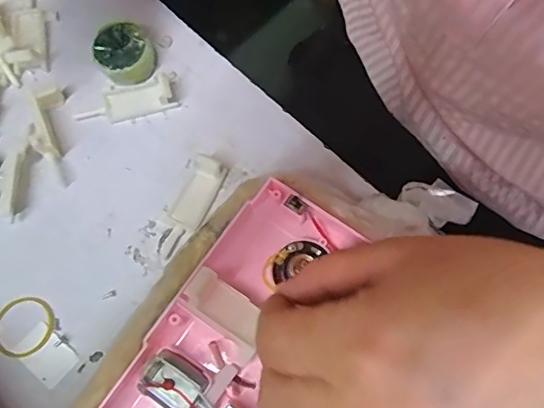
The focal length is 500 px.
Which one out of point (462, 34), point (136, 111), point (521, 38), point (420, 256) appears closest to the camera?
point (420, 256)

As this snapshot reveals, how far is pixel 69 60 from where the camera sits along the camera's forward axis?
1.036ft

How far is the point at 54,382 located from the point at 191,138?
14.8 cm

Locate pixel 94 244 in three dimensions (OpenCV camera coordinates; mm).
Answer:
(-96, 22, 280)

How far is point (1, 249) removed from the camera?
0.282 metres

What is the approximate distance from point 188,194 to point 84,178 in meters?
0.061

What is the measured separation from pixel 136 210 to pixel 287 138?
0.311 ft

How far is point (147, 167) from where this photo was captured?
11.55 inches

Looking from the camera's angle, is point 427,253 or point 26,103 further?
point 26,103

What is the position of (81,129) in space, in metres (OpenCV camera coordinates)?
(-0.110, -0.043, 0.298)

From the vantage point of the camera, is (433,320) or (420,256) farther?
(420,256)

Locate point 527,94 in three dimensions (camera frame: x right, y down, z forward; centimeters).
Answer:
(11.7, -5.0, 22.2)

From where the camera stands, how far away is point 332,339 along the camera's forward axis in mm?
154

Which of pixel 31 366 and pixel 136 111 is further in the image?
pixel 136 111

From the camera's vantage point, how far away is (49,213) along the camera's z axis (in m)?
0.287

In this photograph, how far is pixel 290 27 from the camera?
116.3 centimetres

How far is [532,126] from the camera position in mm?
240

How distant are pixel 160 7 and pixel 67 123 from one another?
0.092m

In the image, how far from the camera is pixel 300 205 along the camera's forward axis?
0.769 feet

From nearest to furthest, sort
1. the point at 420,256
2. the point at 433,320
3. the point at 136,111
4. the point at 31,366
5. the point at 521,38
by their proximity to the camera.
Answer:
the point at 433,320 → the point at 420,256 → the point at 521,38 → the point at 31,366 → the point at 136,111

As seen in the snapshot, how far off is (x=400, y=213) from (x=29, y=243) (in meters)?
0.200

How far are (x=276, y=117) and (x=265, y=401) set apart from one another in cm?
16.9

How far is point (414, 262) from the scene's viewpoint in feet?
0.558
